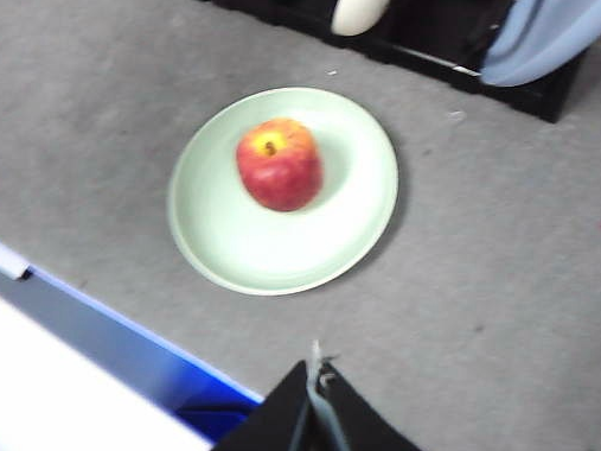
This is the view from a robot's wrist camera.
Would you advise leaving a smaller empty area for the apple than for the green plate near 254,249 on a desk?
yes
Would a photo of the green plate near 254,249 taken from the same distance as one of the apple show it smaller?
no
